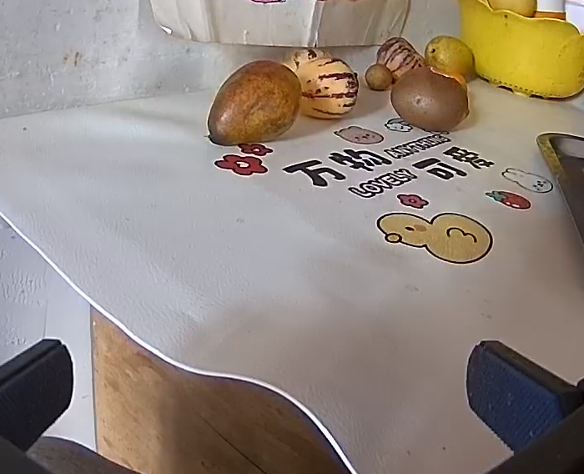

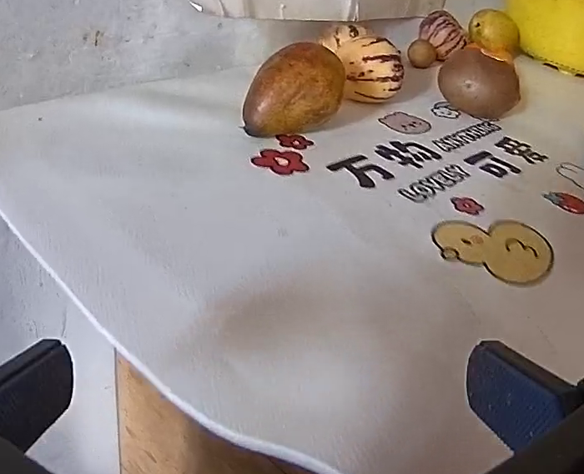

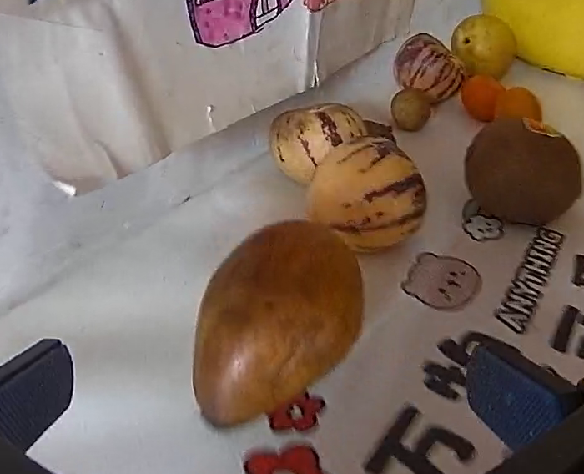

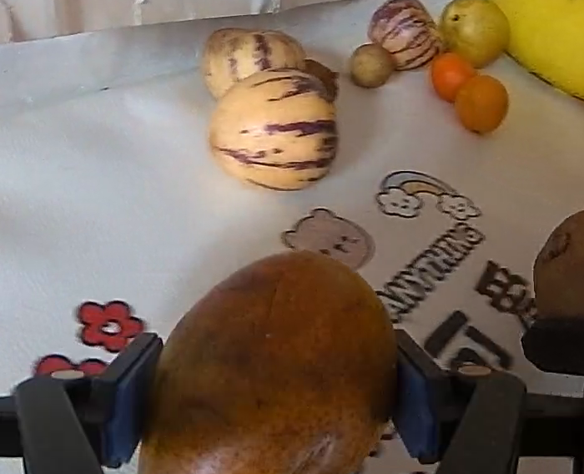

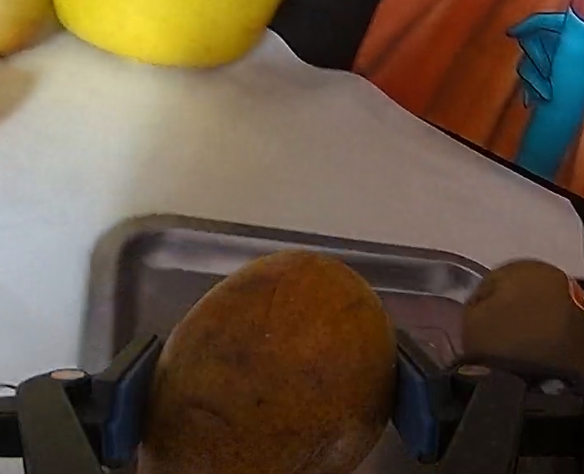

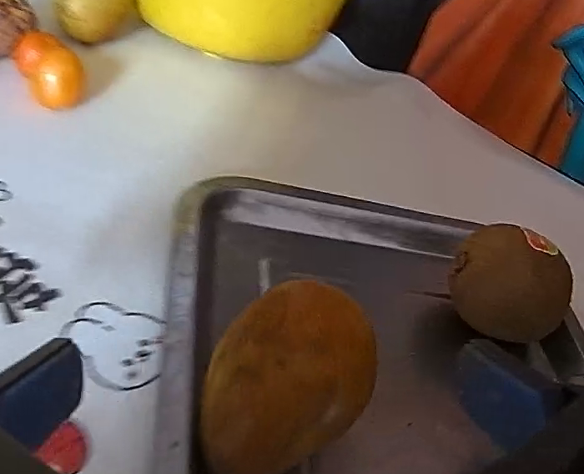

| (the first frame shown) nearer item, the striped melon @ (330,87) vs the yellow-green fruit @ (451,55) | The striped melon |
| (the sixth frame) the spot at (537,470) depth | 71 millimeters |
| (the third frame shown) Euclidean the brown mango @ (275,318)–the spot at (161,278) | 88 millimeters |
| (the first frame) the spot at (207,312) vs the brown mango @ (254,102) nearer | The spot at (207,312) |
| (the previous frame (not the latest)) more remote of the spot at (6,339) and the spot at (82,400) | The spot at (6,339) |
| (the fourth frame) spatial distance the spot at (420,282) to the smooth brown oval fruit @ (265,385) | 149 millimeters |
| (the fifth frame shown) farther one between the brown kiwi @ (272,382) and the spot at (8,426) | The brown kiwi @ (272,382) |
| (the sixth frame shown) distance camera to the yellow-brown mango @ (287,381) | 178 millimeters |
